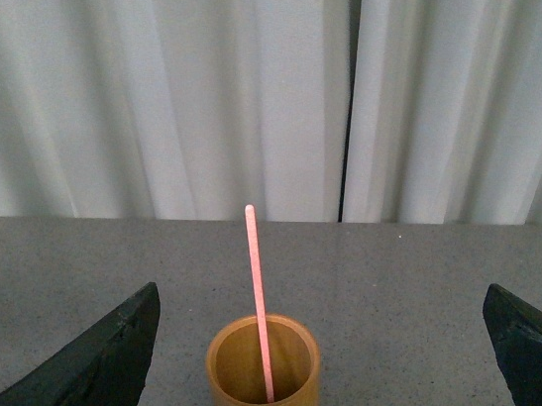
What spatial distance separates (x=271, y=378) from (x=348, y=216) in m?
0.407

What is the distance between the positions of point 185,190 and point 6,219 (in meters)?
0.336

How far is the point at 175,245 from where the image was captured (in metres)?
0.621

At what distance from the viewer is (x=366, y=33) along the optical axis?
1.712 ft

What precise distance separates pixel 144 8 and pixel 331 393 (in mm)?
512

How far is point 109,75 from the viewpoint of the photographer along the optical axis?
23.97 inches

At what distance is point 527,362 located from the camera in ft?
0.267

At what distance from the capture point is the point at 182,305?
0.506 metres

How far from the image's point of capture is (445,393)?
386 mm

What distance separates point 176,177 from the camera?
25.74 inches

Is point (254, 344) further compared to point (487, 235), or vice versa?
point (487, 235)

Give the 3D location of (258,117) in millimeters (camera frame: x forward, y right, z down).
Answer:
(618, -20, -134)

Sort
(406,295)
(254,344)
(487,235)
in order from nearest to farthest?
(254,344) < (406,295) < (487,235)

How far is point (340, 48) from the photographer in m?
0.545

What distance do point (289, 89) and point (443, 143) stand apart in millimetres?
248

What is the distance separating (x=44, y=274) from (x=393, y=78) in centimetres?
57.4

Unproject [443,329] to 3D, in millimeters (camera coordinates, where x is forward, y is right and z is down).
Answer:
(458, 204, 150)

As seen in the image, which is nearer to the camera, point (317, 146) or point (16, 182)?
point (317, 146)

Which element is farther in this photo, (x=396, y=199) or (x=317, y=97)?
(x=396, y=199)

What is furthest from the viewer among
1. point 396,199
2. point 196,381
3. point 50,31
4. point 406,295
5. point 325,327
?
point 396,199

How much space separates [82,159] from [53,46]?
0.581 feet

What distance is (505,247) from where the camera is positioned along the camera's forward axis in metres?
0.593

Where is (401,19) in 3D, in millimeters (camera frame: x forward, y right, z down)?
(515, 173, -243)
